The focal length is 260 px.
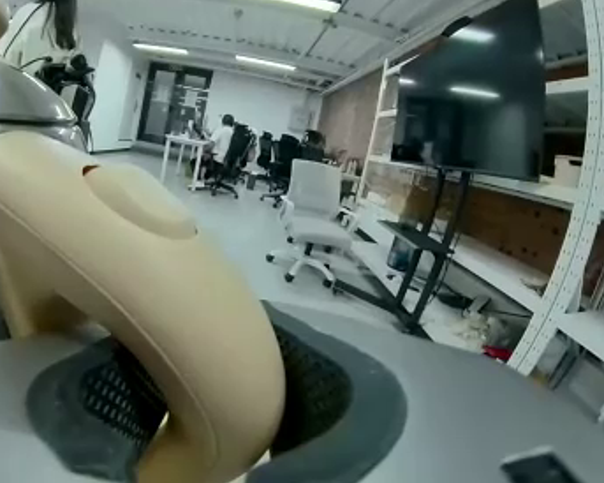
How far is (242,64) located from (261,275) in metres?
4.332

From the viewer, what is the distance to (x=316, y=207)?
221.8 cm

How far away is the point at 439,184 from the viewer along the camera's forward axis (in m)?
1.528

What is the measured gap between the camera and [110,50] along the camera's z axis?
10.007 ft

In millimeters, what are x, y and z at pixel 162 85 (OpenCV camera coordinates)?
(-2547, -2927, 3954)

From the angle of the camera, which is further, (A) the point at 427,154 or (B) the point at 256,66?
(B) the point at 256,66

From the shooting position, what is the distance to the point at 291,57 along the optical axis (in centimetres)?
445.0

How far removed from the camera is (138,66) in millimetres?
3728

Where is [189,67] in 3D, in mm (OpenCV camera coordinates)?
(-2016, -3279, 3996)

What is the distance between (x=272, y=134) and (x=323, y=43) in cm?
196.9

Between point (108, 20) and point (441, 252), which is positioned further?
point (108, 20)

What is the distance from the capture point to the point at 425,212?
1841 millimetres

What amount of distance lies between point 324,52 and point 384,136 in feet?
9.793

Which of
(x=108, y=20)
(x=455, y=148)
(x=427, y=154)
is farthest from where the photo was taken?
(x=108, y=20)

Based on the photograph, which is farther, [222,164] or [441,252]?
[222,164]

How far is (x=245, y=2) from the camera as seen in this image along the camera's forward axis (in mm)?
2533

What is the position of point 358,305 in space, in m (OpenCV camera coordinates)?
(0.386, 0.437, 1.912)

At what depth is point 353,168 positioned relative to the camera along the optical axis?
3.982m

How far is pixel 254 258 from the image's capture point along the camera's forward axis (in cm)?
213.8

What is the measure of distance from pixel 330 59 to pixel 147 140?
13.381ft

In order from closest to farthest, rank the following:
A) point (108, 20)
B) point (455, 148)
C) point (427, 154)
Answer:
1. point (455, 148)
2. point (427, 154)
3. point (108, 20)

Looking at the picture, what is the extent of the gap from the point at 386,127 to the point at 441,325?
1875 mm

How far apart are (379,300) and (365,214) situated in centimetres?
96.5
